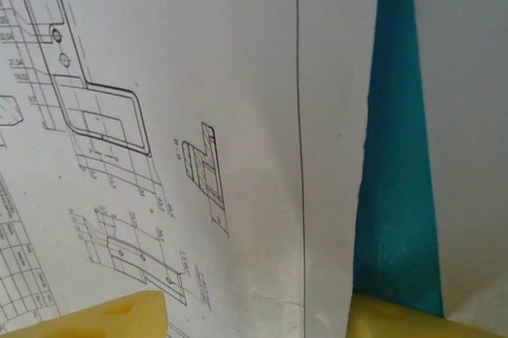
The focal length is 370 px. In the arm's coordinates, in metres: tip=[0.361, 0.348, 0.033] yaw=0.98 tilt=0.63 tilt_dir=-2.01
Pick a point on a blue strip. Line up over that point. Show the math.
Blue strip: at (395, 185)
Going straight down, the gripper lands at: (269, 289)
Offset right in the image ≈ 0.024 m
Offset up in the image ≈ 0.040 m
Image right, in the arm's axes = (cos(yaw), sin(yaw)) = (cos(0.98), sin(0.98)) = (0.557, 0.830)
Image up, in the arm's axes = (-sin(yaw), cos(yaw)) = (-0.830, 0.557)
Move = offset right × image right + offset up × image up = 0.024 × (0.557, 0.830) + 0.040 × (-0.830, 0.557) = (-0.020, 0.042) m
Goal = tip + move = (0.361, 0.348) + (-0.020, 0.042) = (0.341, 0.390) m
Distance to move = √((-0.020)² + 0.042²) = 0.047 m
Lined up already (within 0.02 m)? 0.047 ≥ 0.02, so no
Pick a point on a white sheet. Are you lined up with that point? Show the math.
White sheet: at (183, 91)
Going straight down, the gripper lands at: (269, 289)
Offset right in the image ≈ -0.030 m
Offset up in the image ≈ 0.048 m
Image right, in the arm's axes = (cos(yaw), sin(yaw)) = (cos(0.98), sin(0.98)) = (0.557, 0.830)
Image up, in the arm's axes = (-sin(yaw), cos(yaw)) = (-0.830, 0.557)
Move = offset right × image right + offset up × image up = -0.030 × (0.557, 0.830) + 0.048 × (-0.830, 0.557) = (-0.057, 0.002) m
Goal = tip + move = (0.361, 0.348) + (-0.057, 0.002) = (0.304, 0.350) m
Distance to move = √((-0.057)² + 0.002²) = 0.057 m
Lined up (within 0.02 m)? 0.057 ≥ 0.02, so no
